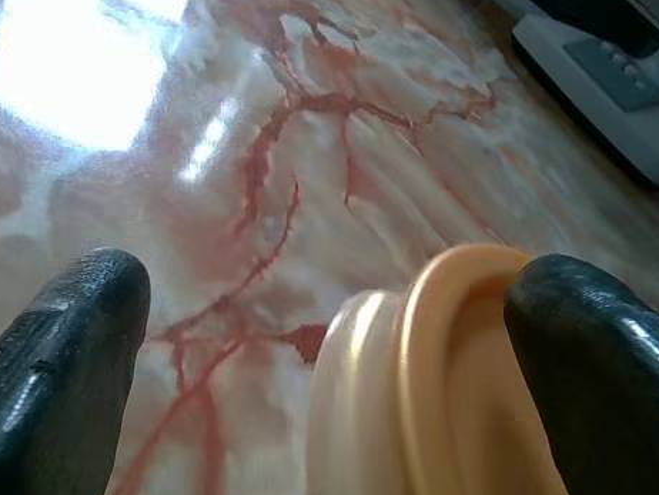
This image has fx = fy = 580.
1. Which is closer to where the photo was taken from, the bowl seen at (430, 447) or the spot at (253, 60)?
That would be the bowl seen at (430, 447).
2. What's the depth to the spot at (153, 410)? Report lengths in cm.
12.8 centimeters, roughly.
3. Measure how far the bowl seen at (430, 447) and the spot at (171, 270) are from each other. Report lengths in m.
Straight line: 0.094 meters.
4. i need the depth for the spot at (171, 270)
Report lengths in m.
Maybe 0.158 meters.
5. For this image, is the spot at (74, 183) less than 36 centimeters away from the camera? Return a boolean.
true
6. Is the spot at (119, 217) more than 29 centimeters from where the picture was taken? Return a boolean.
false
